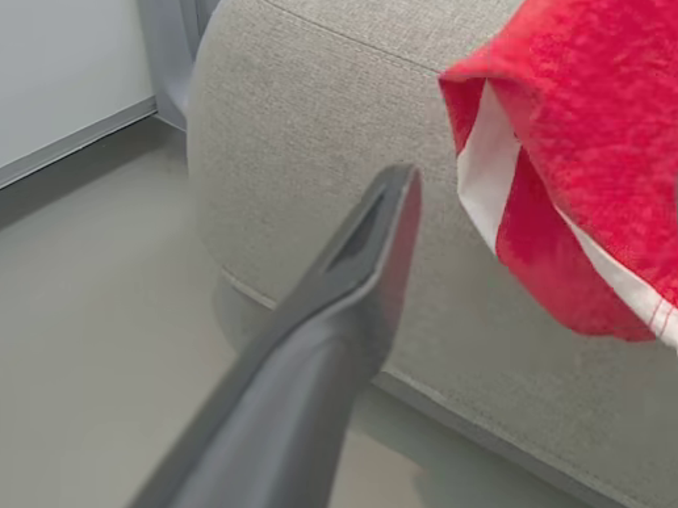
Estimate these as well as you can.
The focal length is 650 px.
### Depth to the surface at (576,131), please. (Unit: inches) A rough figure will do. Tell me briefly.
About 8 inches from the camera.

### Depth to the surface at (492,297), please. (Unit: inches) A rough figure will do. Tell me briefly.
About 14 inches from the camera.

### Depth to the surface at (456,49), please. (Unit: inches) A rough figure will do. Tell me briefly.
About 13 inches from the camera.

### Depth to the surface at (417,482), please. (Unit: inches) A rough figure will do. Tell me briefly.
About 20 inches from the camera.

### Depth to the surface at (258,59), please. (Unit: inches) A rough figure will do. Tell me briefly.
About 15 inches from the camera.

